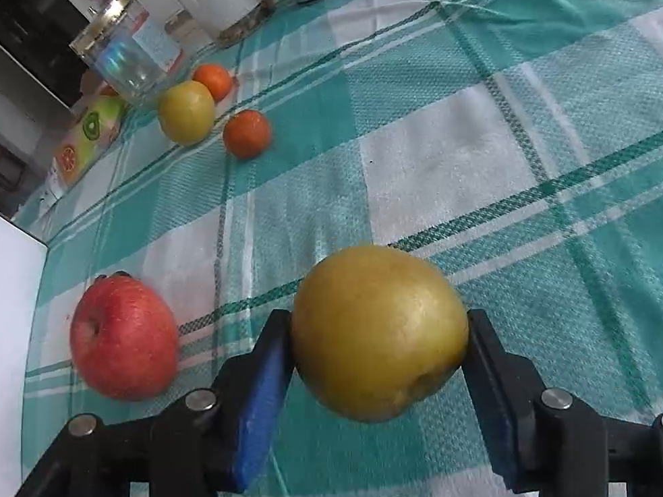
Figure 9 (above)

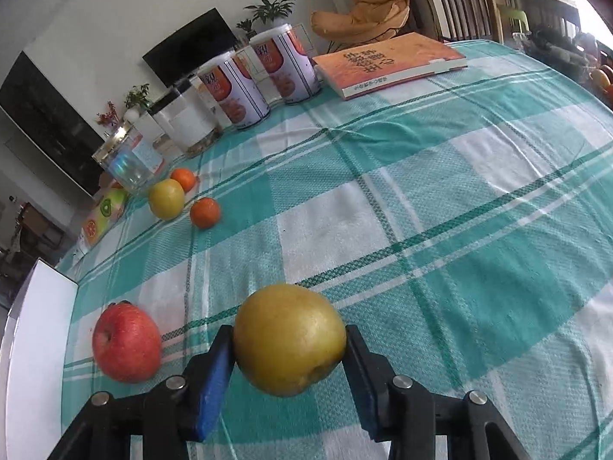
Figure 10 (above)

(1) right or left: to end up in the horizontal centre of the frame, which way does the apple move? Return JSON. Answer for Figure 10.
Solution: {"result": "right"}
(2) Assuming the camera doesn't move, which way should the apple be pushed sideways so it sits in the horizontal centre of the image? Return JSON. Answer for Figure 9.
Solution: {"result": "right"}
